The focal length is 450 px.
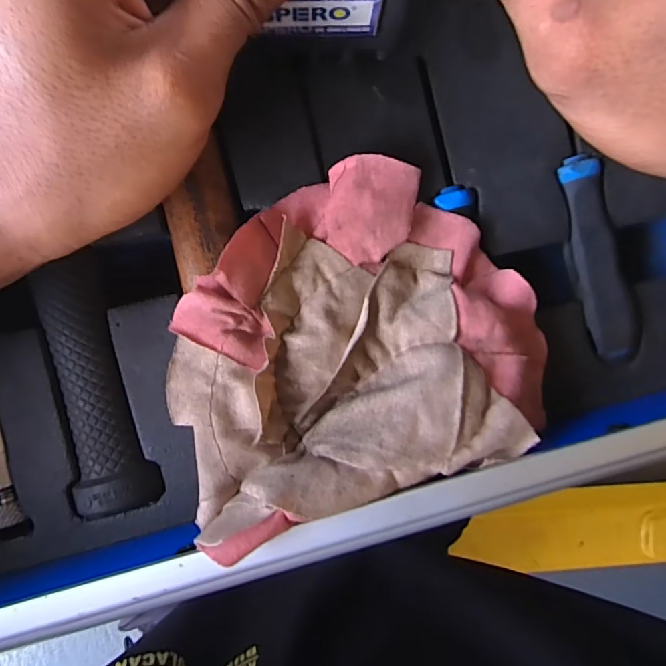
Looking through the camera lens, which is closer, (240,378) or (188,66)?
(188,66)

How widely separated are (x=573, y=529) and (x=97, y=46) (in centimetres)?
92.0

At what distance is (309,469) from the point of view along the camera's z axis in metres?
0.17

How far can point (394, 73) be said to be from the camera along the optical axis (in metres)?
0.20

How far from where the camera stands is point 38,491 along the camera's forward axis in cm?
19.1

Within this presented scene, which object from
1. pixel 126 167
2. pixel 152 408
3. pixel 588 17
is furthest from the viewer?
pixel 152 408

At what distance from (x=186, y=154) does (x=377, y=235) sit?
0.268ft

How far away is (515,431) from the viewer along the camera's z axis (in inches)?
6.88

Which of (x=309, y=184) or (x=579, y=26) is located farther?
(x=309, y=184)

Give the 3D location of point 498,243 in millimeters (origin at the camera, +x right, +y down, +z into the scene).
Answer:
(75, -41, 207)

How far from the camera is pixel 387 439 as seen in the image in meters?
0.17

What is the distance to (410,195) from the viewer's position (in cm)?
19.5

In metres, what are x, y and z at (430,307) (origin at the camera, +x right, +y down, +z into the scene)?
(0.041, -0.011, 0.188)

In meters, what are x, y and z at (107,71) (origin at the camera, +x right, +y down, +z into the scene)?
(-0.061, -0.071, 0.123)

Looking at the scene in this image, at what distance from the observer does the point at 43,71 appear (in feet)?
0.39

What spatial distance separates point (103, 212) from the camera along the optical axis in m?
0.14

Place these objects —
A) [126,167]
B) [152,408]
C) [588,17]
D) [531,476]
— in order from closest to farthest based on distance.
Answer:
[588,17]
[126,167]
[531,476]
[152,408]

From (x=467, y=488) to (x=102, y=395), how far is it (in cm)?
15.3

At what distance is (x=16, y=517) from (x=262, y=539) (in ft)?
0.38

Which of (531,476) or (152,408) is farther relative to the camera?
(152,408)

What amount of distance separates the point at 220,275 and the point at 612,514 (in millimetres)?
883

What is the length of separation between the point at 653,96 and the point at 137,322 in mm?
191

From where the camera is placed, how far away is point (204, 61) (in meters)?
0.13
